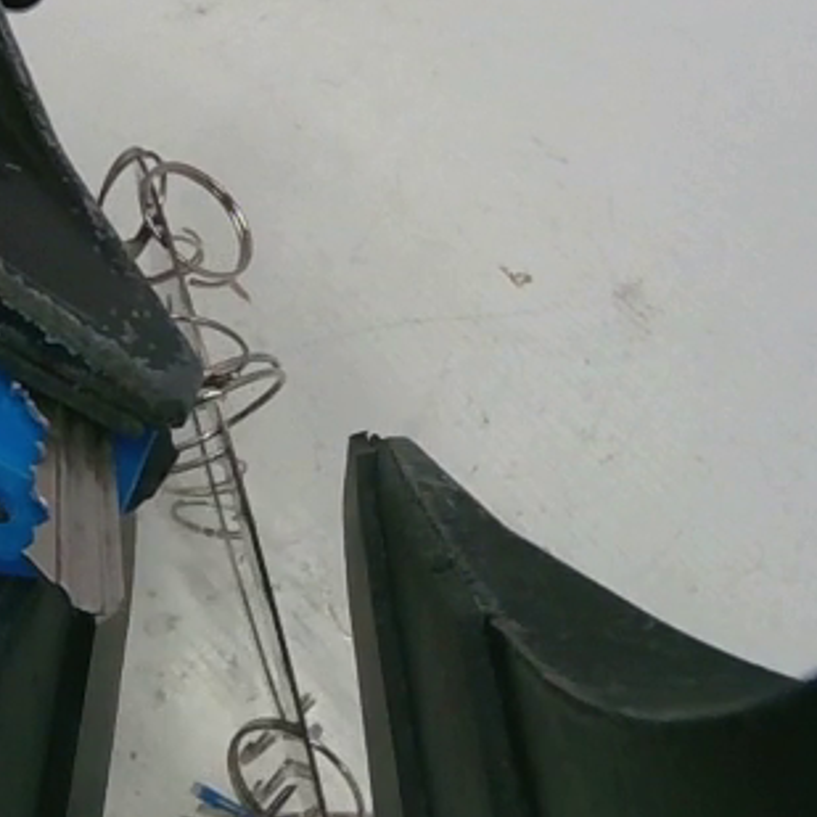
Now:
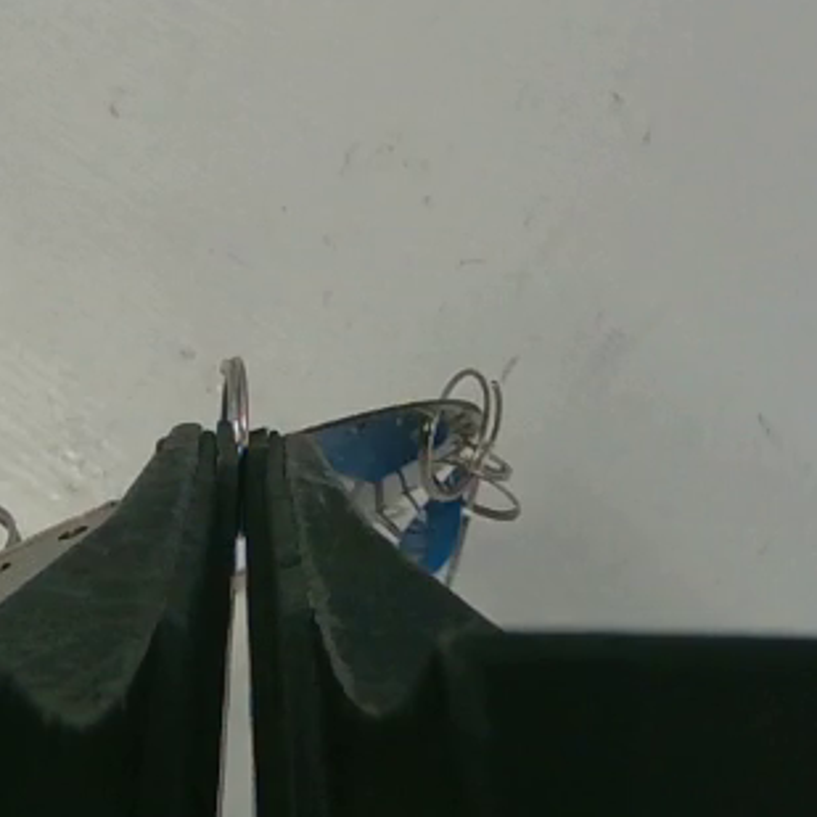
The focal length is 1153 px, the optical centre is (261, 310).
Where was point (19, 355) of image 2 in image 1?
out of view
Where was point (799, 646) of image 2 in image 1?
on the gripper
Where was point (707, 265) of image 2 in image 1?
out of view
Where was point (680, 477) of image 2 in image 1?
out of view
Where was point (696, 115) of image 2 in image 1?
out of view
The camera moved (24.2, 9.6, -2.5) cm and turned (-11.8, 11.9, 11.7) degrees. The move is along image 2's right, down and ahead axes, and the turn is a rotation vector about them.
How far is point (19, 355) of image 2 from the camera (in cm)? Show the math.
Match in image 1: out of view, so can't triangulate
Depth ≈ 34.9 cm
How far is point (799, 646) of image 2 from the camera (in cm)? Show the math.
Match in image 1: it moves with the camera, so can't triangulate
Depth ≈ 3.4 cm
